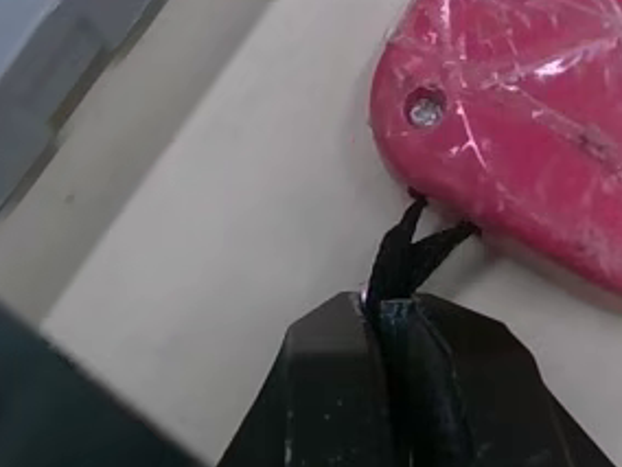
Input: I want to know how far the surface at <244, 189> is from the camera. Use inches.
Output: around 4.4 in
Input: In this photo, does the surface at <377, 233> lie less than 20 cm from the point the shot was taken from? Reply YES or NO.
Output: YES
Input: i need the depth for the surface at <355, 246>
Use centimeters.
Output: around 10.8 cm
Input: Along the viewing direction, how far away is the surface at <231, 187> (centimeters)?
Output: around 11.2 cm
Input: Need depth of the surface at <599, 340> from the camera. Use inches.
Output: around 4.0 in
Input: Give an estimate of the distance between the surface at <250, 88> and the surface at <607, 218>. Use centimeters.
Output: around 4.9 cm
